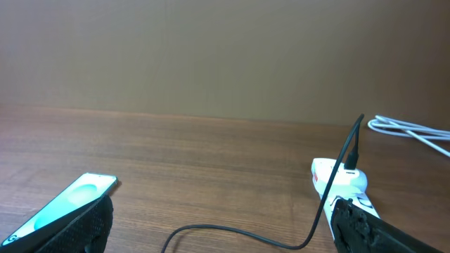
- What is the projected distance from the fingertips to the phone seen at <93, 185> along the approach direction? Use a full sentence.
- Looking down the gripper's axis, the fingertips are behind the phone seen at <93, 185> by 22.1 centimetres.
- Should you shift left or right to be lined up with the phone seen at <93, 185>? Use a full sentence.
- In the photo, the phone seen at <93, 185> is found to the left of the gripper.
